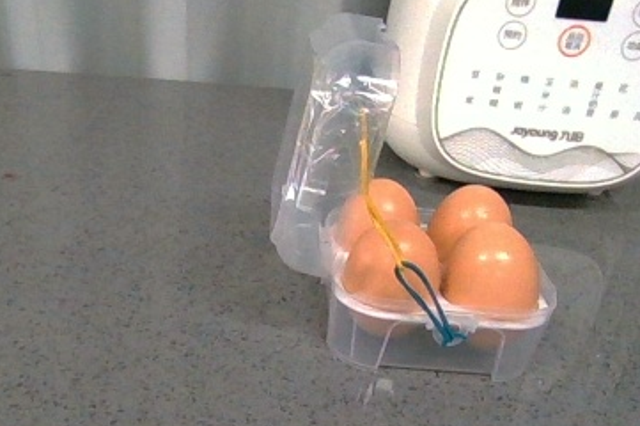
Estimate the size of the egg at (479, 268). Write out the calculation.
Real span ≈ 4.0 cm
Edges: (444, 268), (538, 268)
Span in pixels = 538 - 444 = 94 px
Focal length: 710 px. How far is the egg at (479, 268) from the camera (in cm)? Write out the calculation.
Distance from the camera = focal length · real span / span in pixels = 710 · 4.0 / 94 = 30.2 cm
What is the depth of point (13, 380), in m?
0.307
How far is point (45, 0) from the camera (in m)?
0.725
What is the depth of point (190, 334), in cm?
34.3
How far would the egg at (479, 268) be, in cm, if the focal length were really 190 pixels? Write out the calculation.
Distance from the camera = focal length · real span / span in pixels = 190 · 4.0 / 94 = 8.1 cm
